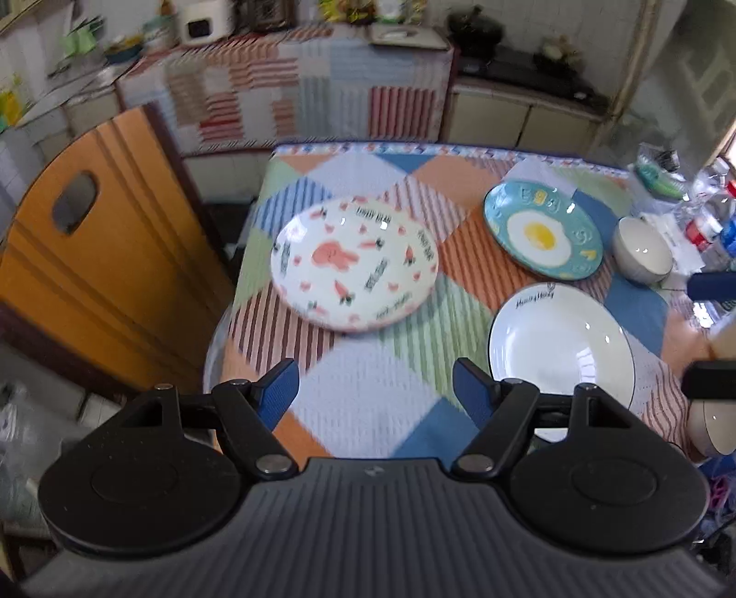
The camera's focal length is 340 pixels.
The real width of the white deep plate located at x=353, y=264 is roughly 19 cm.
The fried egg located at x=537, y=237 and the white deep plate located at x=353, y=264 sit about 27 cm from each other.
